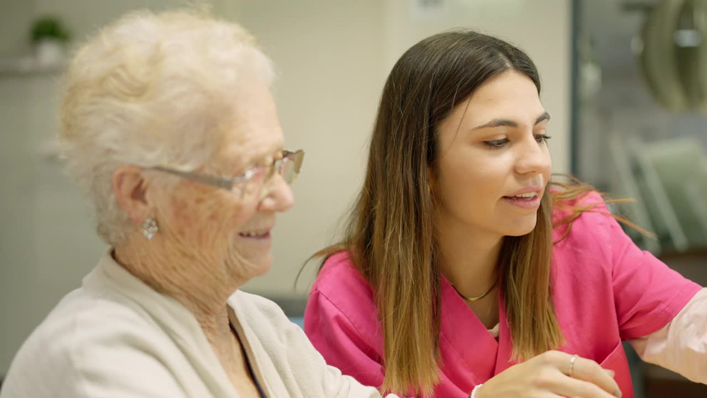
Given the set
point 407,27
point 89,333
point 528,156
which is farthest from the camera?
point 407,27

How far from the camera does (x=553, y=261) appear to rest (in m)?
1.61

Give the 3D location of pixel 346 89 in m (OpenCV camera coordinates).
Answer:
(-0.03, -0.54, 3.54)

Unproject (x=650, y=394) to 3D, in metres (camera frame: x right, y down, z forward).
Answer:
(1.18, 0.77, 2.83)

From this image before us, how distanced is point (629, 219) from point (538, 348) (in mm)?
1871

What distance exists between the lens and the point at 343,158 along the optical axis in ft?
11.9

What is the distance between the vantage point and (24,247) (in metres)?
4.11

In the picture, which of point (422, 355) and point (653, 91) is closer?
point (422, 355)

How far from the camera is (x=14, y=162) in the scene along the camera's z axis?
4105 mm

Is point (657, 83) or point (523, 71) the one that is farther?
point (657, 83)

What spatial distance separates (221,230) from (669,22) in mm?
3273

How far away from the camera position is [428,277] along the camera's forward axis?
1.52 m

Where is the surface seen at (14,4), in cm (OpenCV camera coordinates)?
(-193, -110, 405)

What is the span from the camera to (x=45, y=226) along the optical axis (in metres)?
4.09

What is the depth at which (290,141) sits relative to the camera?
3631mm

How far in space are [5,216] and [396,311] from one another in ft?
11.0

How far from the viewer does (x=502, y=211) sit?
1432 mm

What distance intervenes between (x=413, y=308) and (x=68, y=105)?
824 mm

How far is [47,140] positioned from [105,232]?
11.2ft

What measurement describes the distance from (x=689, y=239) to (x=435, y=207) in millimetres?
2653

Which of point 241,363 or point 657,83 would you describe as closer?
point 241,363

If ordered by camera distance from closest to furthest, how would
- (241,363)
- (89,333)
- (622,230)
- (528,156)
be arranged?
(89,333) → (241,363) → (528,156) → (622,230)

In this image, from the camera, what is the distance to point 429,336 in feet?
4.93
